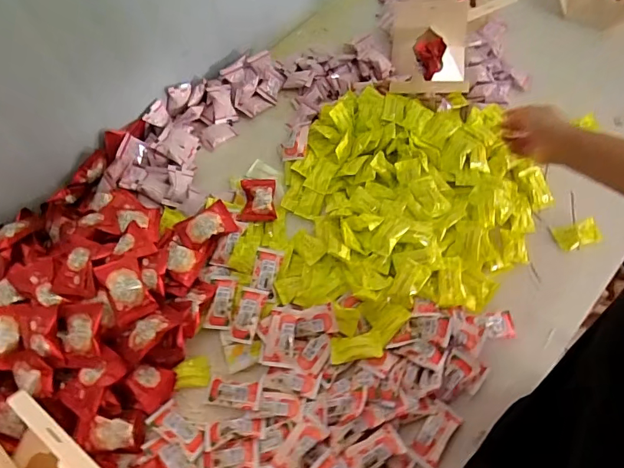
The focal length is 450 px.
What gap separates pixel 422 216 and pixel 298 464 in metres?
0.359

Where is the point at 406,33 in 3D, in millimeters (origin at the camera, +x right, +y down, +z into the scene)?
(164, -350, 793)

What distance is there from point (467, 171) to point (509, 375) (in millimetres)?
290

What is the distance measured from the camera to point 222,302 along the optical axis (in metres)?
0.620

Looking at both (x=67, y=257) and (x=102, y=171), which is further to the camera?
(x=102, y=171)

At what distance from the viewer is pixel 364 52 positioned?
0.778m

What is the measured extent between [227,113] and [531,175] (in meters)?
0.504

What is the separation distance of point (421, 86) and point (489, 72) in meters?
0.143

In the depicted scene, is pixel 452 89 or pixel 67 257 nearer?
pixel 67 257

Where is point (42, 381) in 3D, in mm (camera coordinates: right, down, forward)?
(-328, 179, 555)

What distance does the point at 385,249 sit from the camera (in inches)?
24.79

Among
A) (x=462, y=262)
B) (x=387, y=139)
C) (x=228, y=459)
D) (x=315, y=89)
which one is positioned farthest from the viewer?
(x=315, y=89)

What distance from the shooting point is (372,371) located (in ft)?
1.865

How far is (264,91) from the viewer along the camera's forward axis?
79.9cm

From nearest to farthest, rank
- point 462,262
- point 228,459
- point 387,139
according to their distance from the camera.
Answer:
point 228,459 < point 462,262 < point 387,139

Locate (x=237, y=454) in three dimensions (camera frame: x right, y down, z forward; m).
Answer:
(-0.089, 0.263, 0.541)

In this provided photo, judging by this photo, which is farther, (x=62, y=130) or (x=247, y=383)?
(x=62, y=130)

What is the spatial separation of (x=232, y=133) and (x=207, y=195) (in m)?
0.133

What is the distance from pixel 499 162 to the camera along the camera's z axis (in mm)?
693

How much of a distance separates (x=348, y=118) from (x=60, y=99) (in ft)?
1.387

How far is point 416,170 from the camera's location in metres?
0.685

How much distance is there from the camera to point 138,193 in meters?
0.694

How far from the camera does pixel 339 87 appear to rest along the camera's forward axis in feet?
2.615
